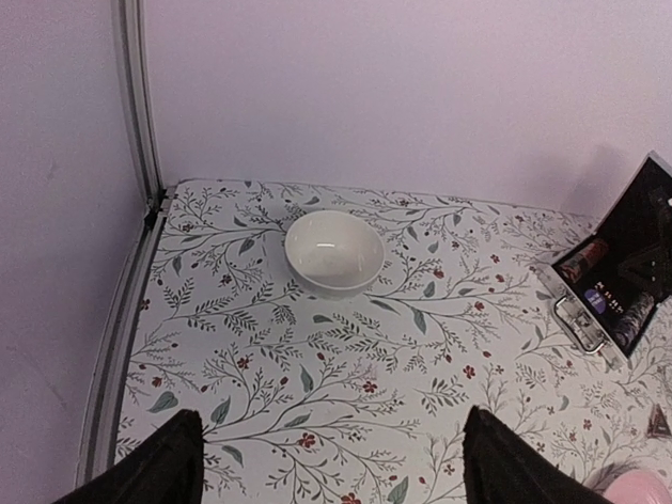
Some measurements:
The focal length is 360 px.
> What's the range from the camera to point (x=275, y=101)?
From the viewpoint of this photo, point (x=275, y=101) is 469 mm away.
> depth of point (x=35, y=310)
Point (x=35, y=310) sits 252 mm from the camera.
> If you measured straight from point (x=275, y=101) to point (x=578, y=430) with a ruler, what would you get?
From point (x=275, y=101) to point (x=578, y=430) it is 604 mm.
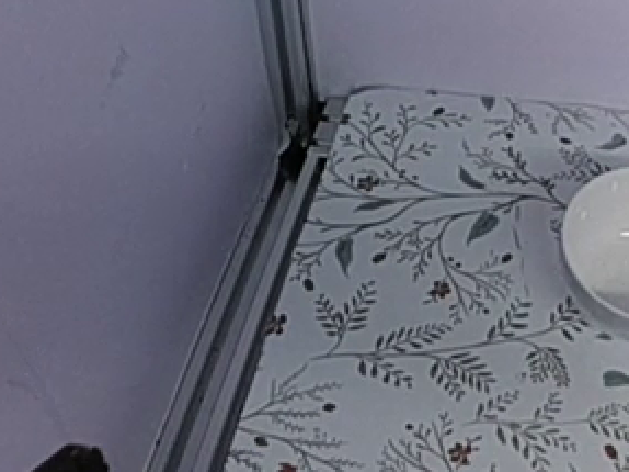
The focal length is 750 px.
> What's the range from the camera to point (x=393, y=284)?
From the viewpoint of this photo, point (x=393, y=284) is 483 mm away.
> depth of point (x=590, y=176)
Point (x=590, y=176) sits 522 mm from the camera.
> If you measured straight from point (x=393, y=284) to point (x=40, y=279) with a ruler, what would you get?
From point (x=393, y=284) to point (x=40, y=279) it is 231 mm.
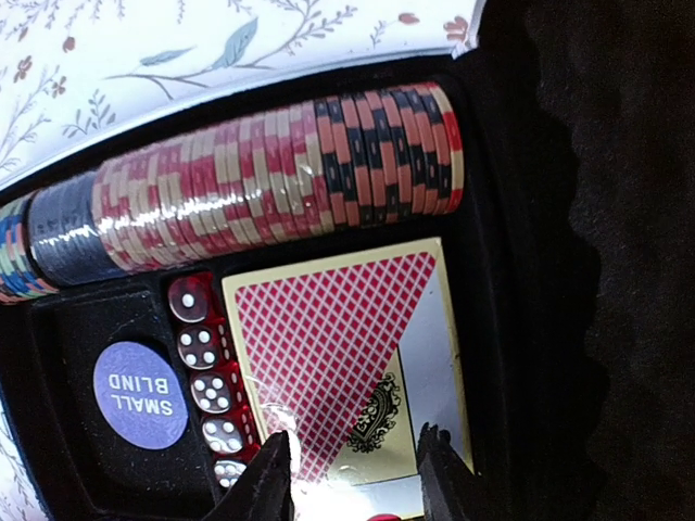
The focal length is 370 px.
> What's the range from the camera to point (x=258, y=52)?
From the viewpoint of this photo, point (x=258, y=52) is 132 mm away.
> depth of point (x=514, y=467)
Point (x=514, y=467) sits 91 mm from the camera.
> If you measured straight from point (x=589, y=433) to point (x=86, y=439) with a ruler, what would you get?
From point (x=589, y=433) to point (x=86, y=439) it is 199 mm.
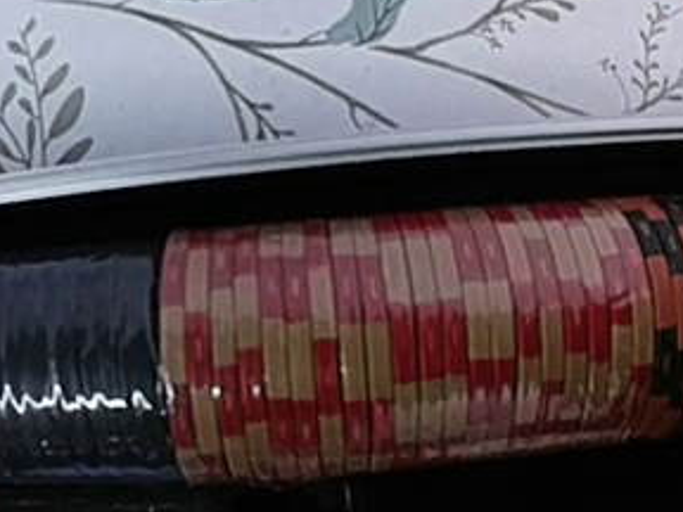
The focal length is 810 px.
> What's the range from the camera to point (x=309, y=126)?
From the viewpoint of this photo, point (x=309, y=126) is 154 mm away.
> depth of point (x=107, y=62)
Point (x=107, y=62) sits 155 mm from the camera.
> If you measured straight from point (x=309, y=126) to point (x=107, y=62) with a ruler, what would you get?
From point (x=309, y=126) to point (x=107, y=62) it is 43 mm.
